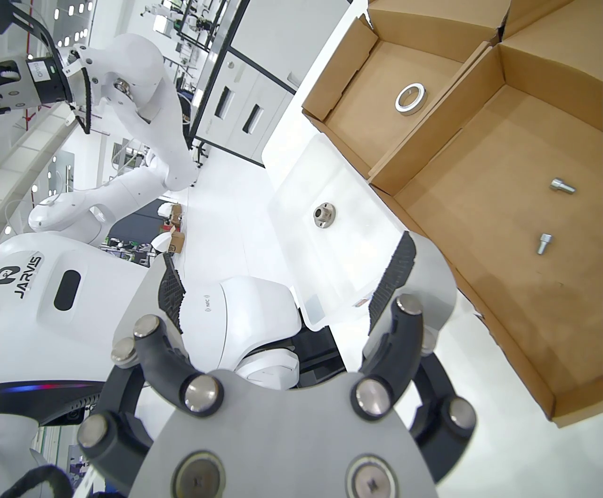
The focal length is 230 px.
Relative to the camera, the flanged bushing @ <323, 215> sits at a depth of 46.8 cm.
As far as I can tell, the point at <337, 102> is 53.4 cm from the camera.
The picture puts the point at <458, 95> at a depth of 26.7 cm.
